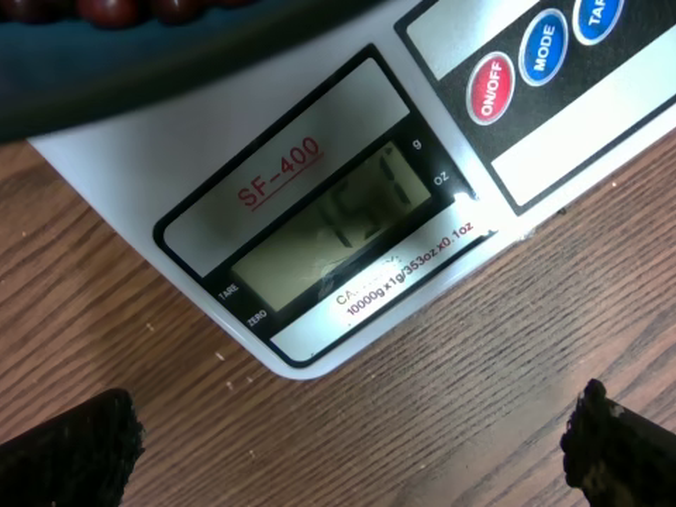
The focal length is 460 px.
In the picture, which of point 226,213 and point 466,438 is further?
point 466,438

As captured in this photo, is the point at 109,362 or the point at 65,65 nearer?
the point at 65,65

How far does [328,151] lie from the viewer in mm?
107

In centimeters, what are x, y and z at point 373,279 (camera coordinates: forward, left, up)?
(12.1, -1.0, -0.7)

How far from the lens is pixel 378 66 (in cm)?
10.0

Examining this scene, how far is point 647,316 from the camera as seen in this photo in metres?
0.14

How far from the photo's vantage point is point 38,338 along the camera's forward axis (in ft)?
0.47

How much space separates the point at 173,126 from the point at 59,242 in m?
0.06

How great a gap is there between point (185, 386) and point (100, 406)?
0.215 ft

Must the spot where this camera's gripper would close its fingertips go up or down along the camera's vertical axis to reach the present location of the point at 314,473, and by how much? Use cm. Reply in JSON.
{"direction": "down", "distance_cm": 4.3}

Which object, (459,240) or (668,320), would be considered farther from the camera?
(668,320)

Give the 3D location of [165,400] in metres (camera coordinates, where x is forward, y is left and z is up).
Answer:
(0.151, 0.056, -0.048)

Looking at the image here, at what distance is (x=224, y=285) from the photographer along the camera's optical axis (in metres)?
0.12

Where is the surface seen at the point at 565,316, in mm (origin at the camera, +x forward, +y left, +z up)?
(141, -72, -20)

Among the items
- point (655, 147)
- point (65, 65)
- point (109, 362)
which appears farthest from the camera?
point (109, 362)

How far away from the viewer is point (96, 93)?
0.331ft

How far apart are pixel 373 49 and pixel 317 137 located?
0.074 feet

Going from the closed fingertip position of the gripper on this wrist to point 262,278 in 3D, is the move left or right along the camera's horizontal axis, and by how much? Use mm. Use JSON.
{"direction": "left", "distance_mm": 23}

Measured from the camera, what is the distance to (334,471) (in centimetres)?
16.0

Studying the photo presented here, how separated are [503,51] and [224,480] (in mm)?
159

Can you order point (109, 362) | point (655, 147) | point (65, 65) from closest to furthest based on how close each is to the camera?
point (65, 65)
point (655, 147)
point (109, 362)

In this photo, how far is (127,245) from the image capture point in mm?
135

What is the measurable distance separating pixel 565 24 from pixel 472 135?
0.03 metres

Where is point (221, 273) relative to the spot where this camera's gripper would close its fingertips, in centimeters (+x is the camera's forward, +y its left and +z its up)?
(2.2, 3.3, 2.9)

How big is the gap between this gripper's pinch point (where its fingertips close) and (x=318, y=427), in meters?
0.07

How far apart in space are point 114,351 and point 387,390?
0.09 metres

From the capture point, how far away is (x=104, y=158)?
4.18 inches
